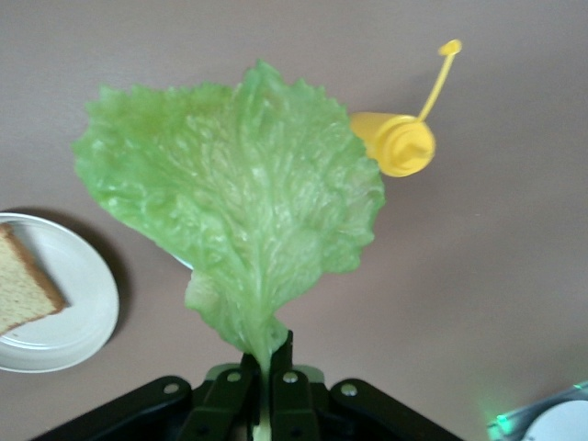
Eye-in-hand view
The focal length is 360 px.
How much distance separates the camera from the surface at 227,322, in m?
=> About 0.121 m.
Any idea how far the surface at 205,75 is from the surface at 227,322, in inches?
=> About 12.6 in.
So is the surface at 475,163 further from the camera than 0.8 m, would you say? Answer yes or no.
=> No.
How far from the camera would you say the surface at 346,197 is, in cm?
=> About 13.3 cm.
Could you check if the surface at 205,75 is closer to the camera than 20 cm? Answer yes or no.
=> No.
